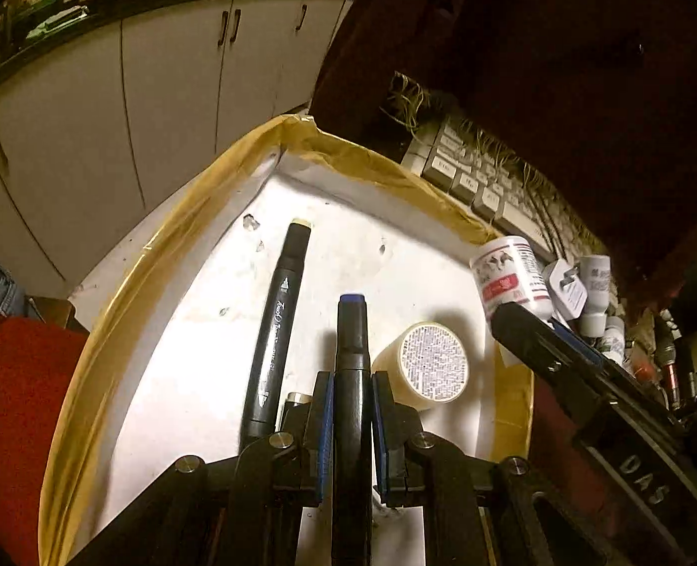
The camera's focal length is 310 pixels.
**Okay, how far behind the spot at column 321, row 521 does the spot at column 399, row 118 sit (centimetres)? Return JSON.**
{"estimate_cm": 13.9}

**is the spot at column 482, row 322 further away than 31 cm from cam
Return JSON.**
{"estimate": false}

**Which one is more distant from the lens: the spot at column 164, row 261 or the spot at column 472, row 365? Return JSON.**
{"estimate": "spot at column 472, row 365"}

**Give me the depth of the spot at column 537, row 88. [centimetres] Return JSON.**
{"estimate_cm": 19.7}

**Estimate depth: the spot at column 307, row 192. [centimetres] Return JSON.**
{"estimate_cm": 18.4}

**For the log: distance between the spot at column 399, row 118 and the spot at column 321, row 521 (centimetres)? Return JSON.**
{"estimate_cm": 29.1}

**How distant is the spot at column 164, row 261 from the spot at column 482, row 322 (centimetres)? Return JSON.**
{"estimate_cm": 18.8}

